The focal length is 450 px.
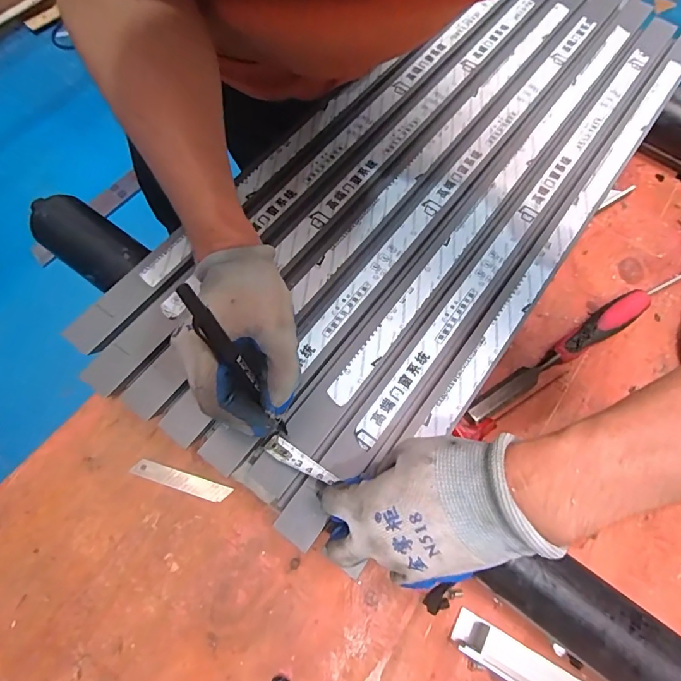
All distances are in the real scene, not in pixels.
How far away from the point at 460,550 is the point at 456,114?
1.513 feet

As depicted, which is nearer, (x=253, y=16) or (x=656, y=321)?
(x=253, y=16)

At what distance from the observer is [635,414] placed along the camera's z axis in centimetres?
24.1

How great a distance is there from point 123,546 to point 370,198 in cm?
41.5

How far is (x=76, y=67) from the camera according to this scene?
165.2cm

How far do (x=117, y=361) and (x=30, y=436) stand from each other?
1063 millimetres

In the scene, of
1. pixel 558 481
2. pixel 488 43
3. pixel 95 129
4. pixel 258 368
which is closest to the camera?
pixel 558 481

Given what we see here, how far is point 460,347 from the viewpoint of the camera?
415mm

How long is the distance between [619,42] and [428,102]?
0.936 feet

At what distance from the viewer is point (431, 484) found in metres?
0.27

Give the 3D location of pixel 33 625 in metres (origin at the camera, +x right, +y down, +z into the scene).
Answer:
(-0.264, 0.245, 0.387)

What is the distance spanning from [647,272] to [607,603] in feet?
1.28

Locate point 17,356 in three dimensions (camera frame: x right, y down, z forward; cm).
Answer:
(-90.5, 4.5, 126.2)

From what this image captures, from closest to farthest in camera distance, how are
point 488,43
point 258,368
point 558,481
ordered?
point 558,481 → point 258,368 → point 488,43

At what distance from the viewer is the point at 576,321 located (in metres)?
0.53

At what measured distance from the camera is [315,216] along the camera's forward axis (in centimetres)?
46.1

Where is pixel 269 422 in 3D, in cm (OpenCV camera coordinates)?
(-5.2, 6.0, 33.1)

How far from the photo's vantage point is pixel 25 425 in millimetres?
1211

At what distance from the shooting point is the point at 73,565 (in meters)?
0.41

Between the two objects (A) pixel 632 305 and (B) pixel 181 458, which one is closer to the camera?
(B) pixel 181 458

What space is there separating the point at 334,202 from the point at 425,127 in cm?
14.9

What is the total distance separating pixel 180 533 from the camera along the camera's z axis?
42.4 centimetres

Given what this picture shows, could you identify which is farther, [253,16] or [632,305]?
[632,305]
